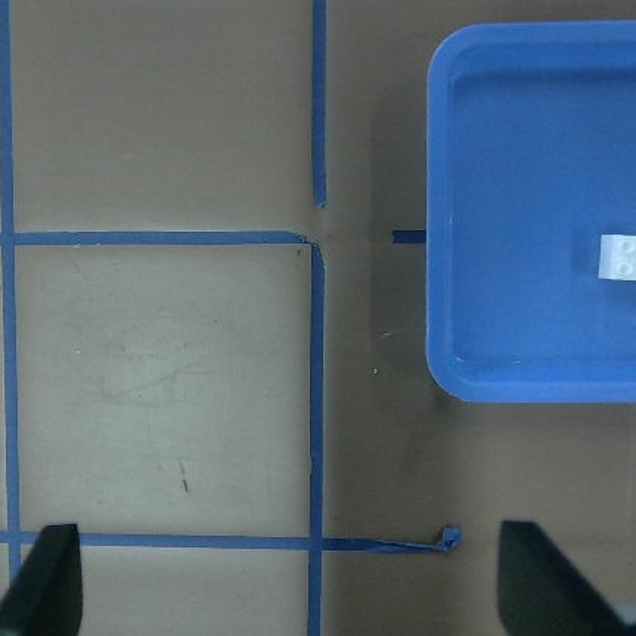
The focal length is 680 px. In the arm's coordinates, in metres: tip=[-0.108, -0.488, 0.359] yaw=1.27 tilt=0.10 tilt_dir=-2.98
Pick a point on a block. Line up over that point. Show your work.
Block: pixel (627, 256)
Spot straight below the gripper: (282, 348)
Gap right in the picture ≈ 0.248 m
Gap up in the picture ≈ 0.067 m
Picture right, in the arm's axes = (cos(yaw), sin(yaw)) = (cos(1.27), sin(1.27)) = (0.296, 0.955)
Picture up, in the arm's axes = (-sin(yaw), cos(yaw)) = (-0.955, 0.296)
Move = gap right × picture right + gap up × picture up = 0.248 × (0.296, 0.955) + 0.067 × (-0.955, 0.296) = (0.009, 0.257) m
Target = tip + move = (-0.108, -0.488) + (0.009, 0.257) = (-0.099, -0.231) m
Distance to move = √(0.009² + 0.257²) = 0.257 m
Lined up to begin with (within 0.02 m)? 0.257 ≥ 0.02, so no
